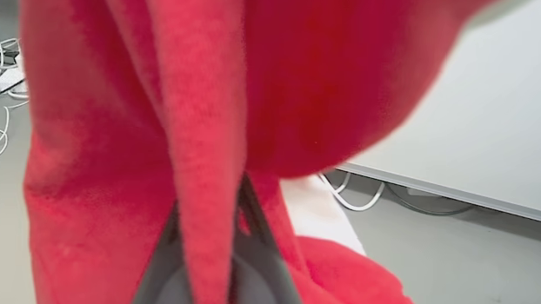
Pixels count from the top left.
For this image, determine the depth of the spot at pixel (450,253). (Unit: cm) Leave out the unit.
71.9
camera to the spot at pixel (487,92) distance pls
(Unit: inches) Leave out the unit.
24.1
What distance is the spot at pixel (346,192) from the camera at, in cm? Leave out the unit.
82.1
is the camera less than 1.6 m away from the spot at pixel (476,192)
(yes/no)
Yes
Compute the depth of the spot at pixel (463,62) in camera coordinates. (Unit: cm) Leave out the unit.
60.0
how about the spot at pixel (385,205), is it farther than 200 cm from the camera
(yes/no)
No
